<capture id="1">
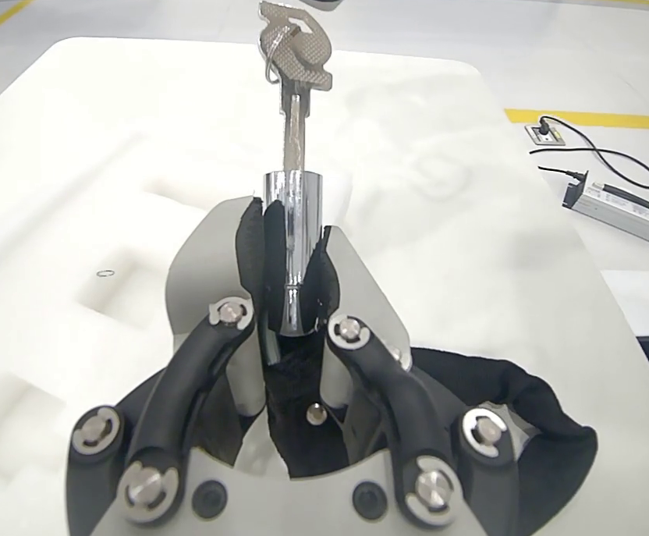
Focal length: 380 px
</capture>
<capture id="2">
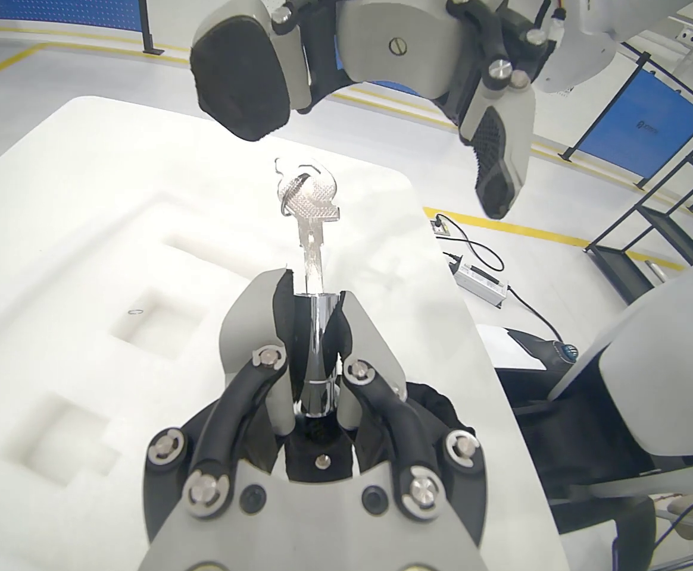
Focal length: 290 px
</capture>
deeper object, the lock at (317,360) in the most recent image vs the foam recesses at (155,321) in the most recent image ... the foam recesses
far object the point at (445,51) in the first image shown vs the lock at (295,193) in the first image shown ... the point at (445,51) in the first image shown
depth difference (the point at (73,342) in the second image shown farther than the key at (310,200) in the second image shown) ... 48 millimetres
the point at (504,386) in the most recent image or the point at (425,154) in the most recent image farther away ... the point at (425,154) in the most recent image
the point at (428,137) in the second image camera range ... 2660 millimetres
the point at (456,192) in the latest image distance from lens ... 2116 millimetres
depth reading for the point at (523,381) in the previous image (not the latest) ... 223 millimetres
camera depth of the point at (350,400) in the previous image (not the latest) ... 88 millimetres
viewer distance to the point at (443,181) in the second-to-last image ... 359 millimetres
